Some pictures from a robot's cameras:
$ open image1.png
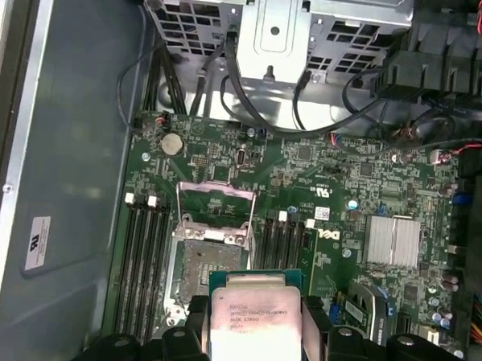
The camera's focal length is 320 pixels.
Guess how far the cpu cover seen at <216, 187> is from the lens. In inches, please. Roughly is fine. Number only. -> 12
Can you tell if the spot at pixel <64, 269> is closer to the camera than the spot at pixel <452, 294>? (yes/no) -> yes
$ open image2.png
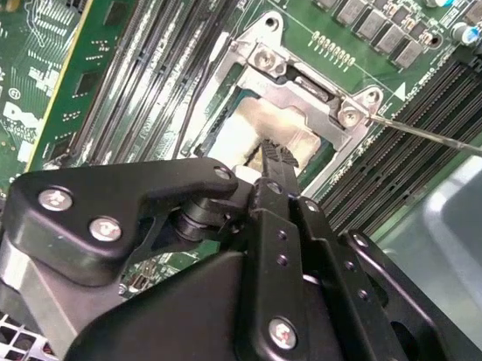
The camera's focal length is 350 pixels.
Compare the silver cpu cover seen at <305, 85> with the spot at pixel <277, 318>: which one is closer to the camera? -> spot at pixel <277, 318>
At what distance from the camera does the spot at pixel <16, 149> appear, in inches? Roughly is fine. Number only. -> 7
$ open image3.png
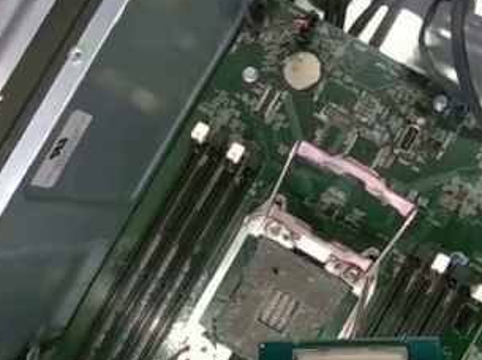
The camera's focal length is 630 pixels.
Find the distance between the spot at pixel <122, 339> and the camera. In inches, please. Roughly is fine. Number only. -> 13
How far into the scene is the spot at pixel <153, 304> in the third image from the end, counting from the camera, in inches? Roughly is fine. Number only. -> 11
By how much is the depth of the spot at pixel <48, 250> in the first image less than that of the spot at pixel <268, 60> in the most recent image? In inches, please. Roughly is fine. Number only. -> 5
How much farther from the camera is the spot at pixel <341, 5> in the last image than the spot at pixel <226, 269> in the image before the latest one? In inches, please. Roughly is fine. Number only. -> 10
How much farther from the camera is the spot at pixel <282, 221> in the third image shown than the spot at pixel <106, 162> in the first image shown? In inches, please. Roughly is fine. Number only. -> 2
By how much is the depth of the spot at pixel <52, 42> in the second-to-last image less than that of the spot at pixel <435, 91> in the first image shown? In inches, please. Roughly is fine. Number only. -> 3
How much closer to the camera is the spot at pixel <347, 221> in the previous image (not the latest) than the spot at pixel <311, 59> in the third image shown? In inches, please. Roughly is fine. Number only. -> 5
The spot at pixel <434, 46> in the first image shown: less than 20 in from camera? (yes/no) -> yes
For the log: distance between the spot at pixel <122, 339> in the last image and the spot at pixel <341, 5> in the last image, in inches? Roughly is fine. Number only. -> 8
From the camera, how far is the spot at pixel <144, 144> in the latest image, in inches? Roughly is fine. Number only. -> 12
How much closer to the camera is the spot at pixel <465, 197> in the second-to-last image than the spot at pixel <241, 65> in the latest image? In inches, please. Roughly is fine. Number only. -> 6
